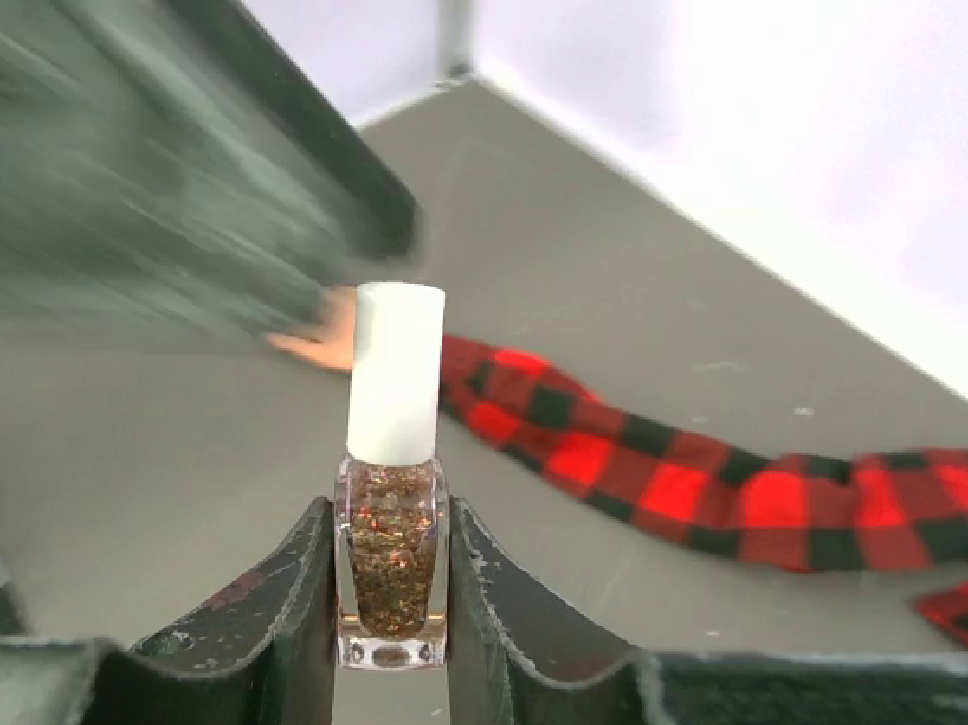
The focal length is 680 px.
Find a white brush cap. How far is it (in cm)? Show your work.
Position in the image: (400, 315)
Endpoints: (389, 464), (401, 282)
Span in the image = sqrt((401 - 389)**2 + (464 - 282)**2) = 182 px
True span ~ 3.1 cm
Depth = focal length * true span / span in the image = 680 * 3.1 / 182 = 11.6 cm
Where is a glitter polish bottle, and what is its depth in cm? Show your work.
Position in the image: (392, 494)
Endpoints: (391, 282), (391, 668)
Span in the image = 668 - 282 = 386 px
True span ~ 6.9 cm
Depth = focal length * true span / span in the image = 680 * 6.9 / 386 = 12.2 cm
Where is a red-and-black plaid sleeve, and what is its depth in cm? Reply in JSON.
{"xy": [889, 511], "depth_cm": 45.6}
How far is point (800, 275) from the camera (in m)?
0.650
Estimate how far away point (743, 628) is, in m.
0.469
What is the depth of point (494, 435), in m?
0.542
